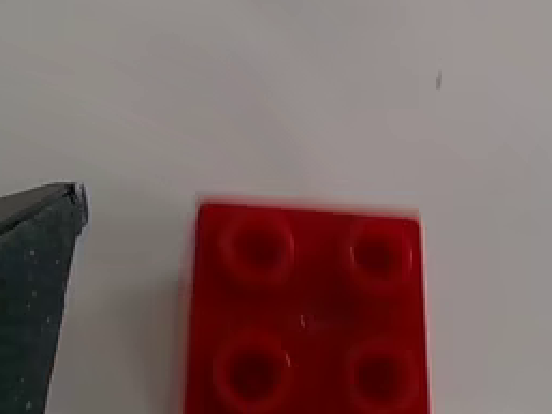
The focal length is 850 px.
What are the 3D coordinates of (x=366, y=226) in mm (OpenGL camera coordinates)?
(13, -3, -117)

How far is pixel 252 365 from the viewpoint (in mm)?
112

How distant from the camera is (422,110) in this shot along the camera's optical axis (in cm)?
16.7

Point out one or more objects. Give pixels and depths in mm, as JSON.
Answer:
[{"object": "red cube", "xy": [306, 324], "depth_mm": 114}]

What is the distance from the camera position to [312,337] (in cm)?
11.3

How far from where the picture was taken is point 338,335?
0.11 metres

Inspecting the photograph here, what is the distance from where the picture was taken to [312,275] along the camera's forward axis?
0.12 m

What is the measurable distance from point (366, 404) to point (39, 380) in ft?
0.13

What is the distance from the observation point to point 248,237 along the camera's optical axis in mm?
116

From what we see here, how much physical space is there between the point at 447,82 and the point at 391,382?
0.08m

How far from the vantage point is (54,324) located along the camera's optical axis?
0.10m

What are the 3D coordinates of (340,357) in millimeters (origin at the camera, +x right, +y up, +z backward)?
(9, -20, -113)

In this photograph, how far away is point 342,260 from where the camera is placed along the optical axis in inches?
4.54
